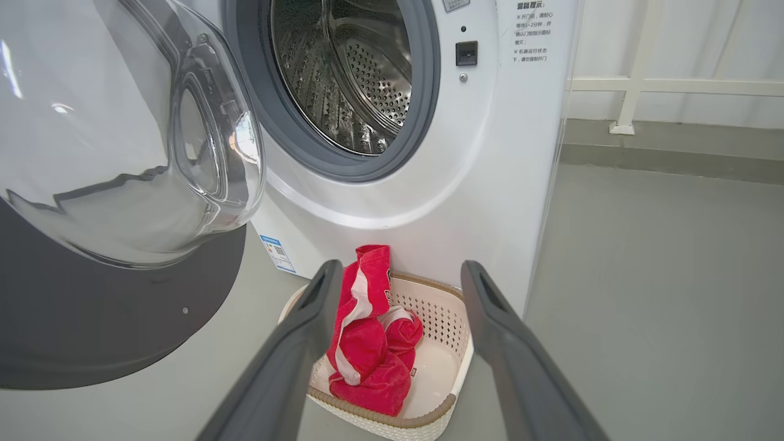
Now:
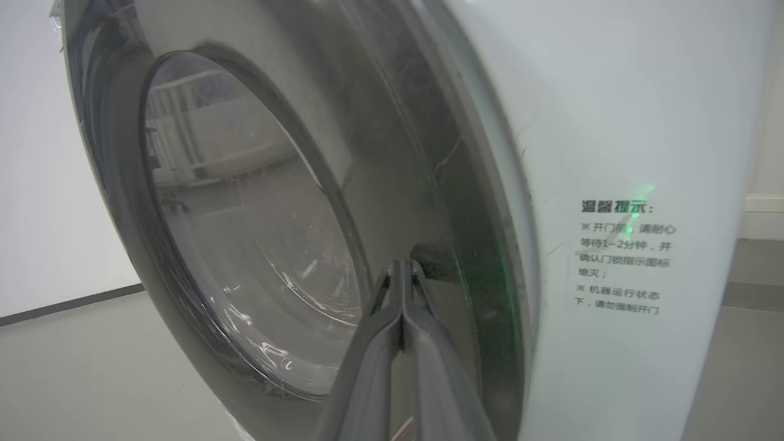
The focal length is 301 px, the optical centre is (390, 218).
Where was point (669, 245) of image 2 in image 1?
[550, 22]
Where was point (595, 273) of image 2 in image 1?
[522, 42]
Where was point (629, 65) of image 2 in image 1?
out of view
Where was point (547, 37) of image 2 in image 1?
out of view
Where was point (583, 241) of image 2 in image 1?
[517, 25]
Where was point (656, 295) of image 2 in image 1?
[545, 50]
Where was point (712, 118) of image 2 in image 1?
out of view
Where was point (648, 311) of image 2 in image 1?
[542, 59]
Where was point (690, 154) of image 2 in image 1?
out of view
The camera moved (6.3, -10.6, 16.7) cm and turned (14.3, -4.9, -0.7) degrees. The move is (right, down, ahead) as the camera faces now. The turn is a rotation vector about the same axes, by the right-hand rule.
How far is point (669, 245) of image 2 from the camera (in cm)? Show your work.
Same point in image 1: (550, 22)
Lens distortion: too large to triangulate
Estimated depth ≈ 9.8 cm
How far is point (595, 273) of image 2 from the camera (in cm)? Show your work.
Same point in image 1: (522, 42)
Lens distortion: small
Corrected for the turn = (522, 42) rotated by (-14.3, 4.9, 0.7) degrees = (540, 128)
Disparity in y = 128 - 273 = -145 px
Pixels from centre = 128 - 218 = -90 px
Depth = (focal length * move down - pixels from centre * move ahead) / disparity = (301 * (-10.6) - (-90) * 16.7) / (-145) = (-3190.6 - (-1503)) / (-145) = -1687.6 / (-145) = 11.6 cm
